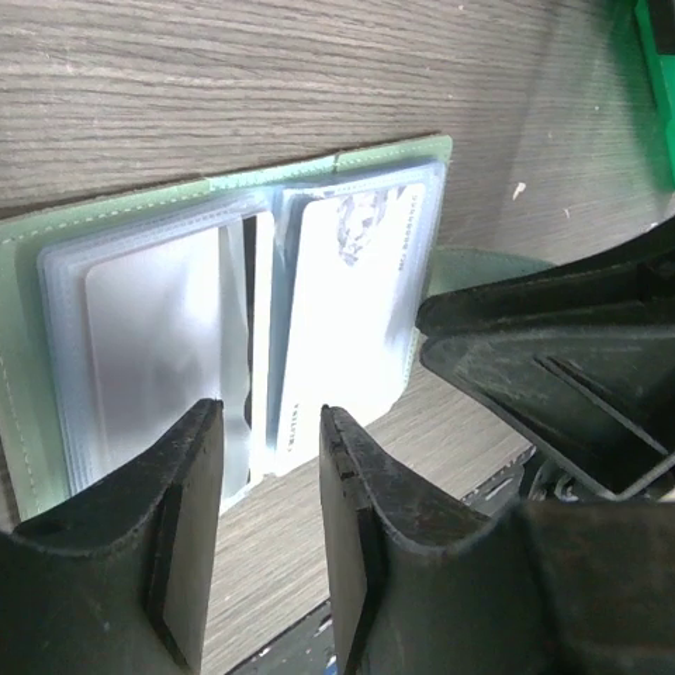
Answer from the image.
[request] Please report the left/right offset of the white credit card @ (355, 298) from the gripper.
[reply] 2.6 centimetres to the right
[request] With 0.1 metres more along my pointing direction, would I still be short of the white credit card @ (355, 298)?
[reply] no
